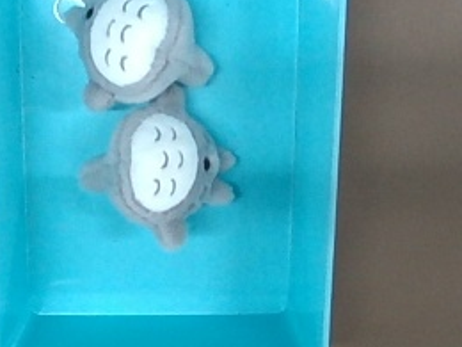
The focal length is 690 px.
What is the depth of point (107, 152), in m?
0.52
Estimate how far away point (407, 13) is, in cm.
55.2
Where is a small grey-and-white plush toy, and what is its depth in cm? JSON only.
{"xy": [132, 25], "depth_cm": 47.3}
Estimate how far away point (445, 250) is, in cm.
58.7
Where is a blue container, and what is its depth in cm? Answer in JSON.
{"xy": [93, 308], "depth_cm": 58.3}
